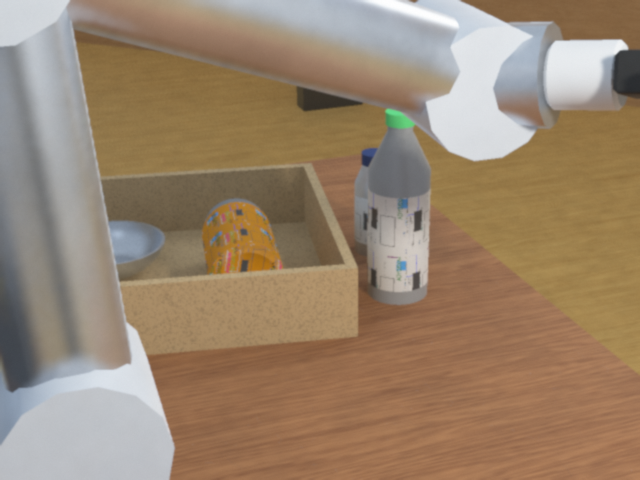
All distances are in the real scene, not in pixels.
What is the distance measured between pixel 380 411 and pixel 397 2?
381 millimetres

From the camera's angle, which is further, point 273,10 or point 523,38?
point 523,38

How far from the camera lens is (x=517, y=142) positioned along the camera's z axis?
0.803 metres

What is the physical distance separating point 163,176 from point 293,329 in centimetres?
31.7

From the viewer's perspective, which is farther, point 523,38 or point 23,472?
point 523,38

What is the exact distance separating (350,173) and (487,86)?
727 mm

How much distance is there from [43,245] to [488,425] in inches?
19.09

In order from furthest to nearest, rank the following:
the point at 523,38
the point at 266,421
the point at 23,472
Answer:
the point at 266,421 > the point at 523,38 > the point at 23,472

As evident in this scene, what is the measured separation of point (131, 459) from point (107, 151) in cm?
306.1

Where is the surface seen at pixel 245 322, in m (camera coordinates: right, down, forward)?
(-0.072, 0.080, 1.055)

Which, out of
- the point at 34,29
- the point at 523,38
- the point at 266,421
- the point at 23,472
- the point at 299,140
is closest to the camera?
the point at 34,29

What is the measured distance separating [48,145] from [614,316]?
2126 millimetres

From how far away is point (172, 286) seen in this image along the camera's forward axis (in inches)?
40.45

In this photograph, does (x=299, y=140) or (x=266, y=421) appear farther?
(x=299, y=140)

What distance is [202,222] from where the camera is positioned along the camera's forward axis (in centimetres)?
131.9

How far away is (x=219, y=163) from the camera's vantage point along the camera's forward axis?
137.17 inches

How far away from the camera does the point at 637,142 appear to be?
362.5cm

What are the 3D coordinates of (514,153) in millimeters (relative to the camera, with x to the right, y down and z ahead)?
(629, -280, 3540)

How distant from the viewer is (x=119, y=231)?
1260 mm

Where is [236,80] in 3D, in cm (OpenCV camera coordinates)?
(-33.4, -63.7, 437.1)

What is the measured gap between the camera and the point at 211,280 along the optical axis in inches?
40.60

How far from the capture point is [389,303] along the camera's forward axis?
1143mm

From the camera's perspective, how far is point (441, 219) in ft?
4.427
